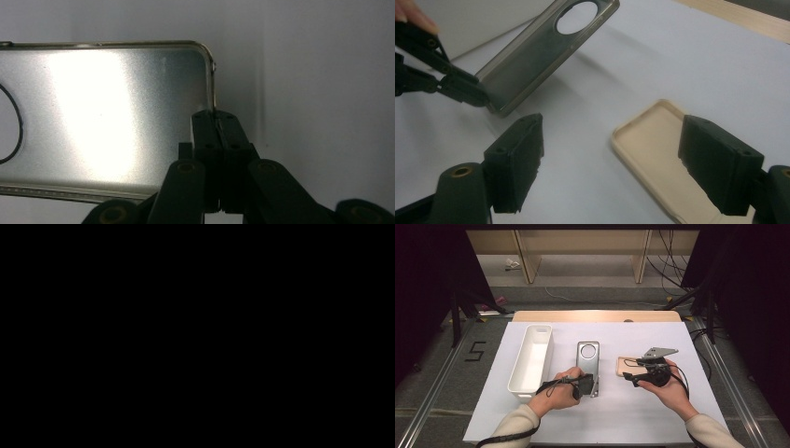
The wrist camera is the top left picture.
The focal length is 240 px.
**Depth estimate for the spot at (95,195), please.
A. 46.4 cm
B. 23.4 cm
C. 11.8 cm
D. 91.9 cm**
C

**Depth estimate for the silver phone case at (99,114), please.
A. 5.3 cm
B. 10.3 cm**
B

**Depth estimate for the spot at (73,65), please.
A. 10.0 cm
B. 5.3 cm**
A

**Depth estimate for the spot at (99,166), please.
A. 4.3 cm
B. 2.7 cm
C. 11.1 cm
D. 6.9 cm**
C

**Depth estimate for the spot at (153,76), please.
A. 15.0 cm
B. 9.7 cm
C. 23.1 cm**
B

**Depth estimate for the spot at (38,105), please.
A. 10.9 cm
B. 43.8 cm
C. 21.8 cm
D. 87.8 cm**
A

